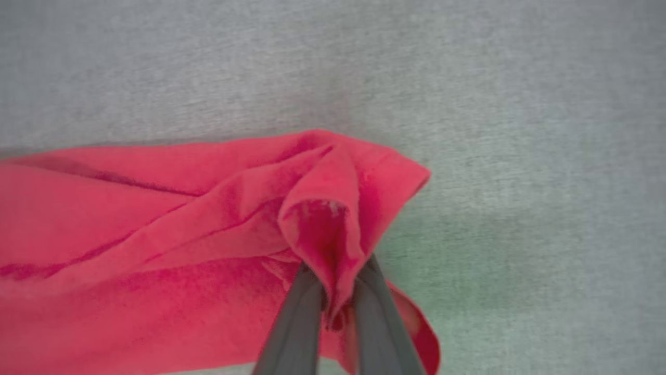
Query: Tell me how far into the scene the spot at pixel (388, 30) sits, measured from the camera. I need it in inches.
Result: ~5.2 in.
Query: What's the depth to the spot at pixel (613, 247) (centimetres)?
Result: ~11.8 cm.
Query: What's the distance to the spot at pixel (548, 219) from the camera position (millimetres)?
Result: ~121 mm.
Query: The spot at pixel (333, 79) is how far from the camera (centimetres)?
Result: ~13.2 cm.
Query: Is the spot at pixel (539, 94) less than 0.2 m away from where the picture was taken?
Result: Yep.
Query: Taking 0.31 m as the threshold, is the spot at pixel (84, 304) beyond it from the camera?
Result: Nope.
